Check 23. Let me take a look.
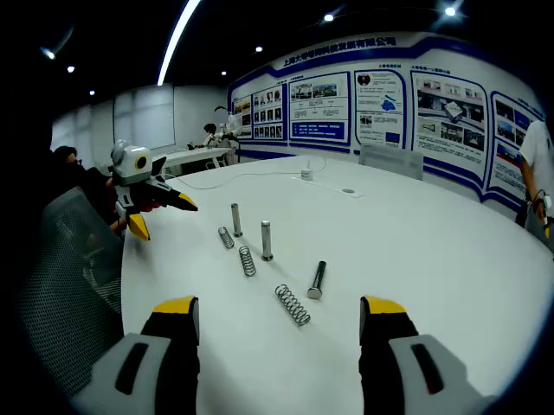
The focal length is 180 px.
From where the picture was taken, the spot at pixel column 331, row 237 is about 306 mm away.
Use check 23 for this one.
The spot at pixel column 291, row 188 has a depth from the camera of 566 mm.
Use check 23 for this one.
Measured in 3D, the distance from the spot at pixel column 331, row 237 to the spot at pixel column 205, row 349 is 255 mm.
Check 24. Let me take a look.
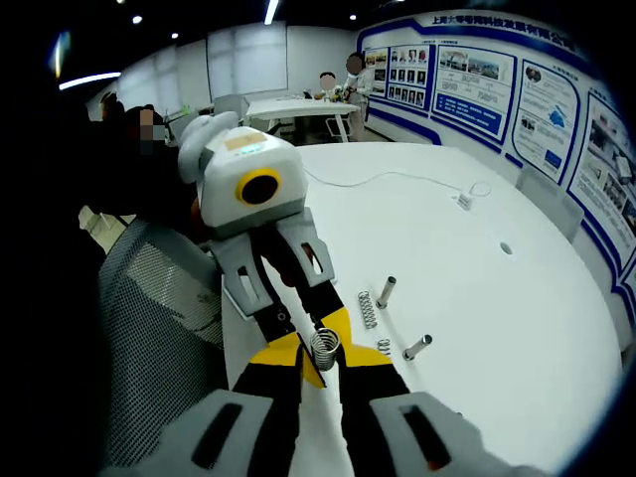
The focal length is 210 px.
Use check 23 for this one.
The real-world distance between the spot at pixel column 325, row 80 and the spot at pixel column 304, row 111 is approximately 622 mm.
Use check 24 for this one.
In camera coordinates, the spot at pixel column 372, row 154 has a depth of 701 mm.
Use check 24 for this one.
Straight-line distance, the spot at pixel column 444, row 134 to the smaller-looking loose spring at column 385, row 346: 2869 mm.
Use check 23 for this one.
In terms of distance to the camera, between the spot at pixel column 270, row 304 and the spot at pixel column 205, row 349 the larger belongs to the spot at pixel column 270, row 304.
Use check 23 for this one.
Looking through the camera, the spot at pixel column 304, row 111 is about 2533 mm away.
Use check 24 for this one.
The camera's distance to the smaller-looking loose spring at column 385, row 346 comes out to 235 mm.
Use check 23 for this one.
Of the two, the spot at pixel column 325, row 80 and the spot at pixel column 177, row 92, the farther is the spot at pixel column 177, row 92.
